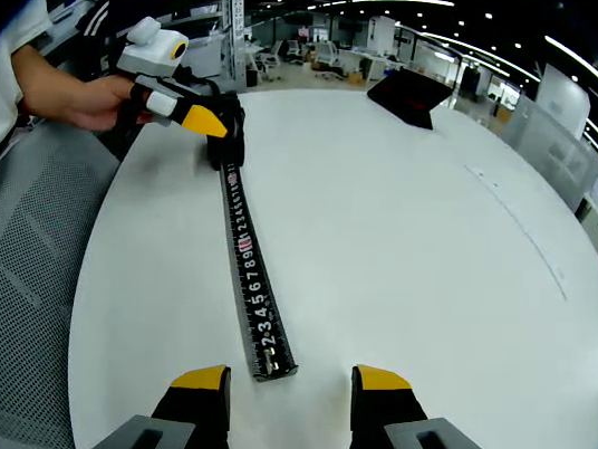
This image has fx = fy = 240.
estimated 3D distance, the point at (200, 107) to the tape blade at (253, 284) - 17.7 centimeters
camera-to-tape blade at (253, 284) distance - 15.8 centimeters
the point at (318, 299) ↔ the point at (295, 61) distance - 550.4 centimeters
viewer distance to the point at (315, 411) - 11.0 centimeters
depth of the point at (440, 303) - 16.5 centimeters
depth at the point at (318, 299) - 16.5 centimeters
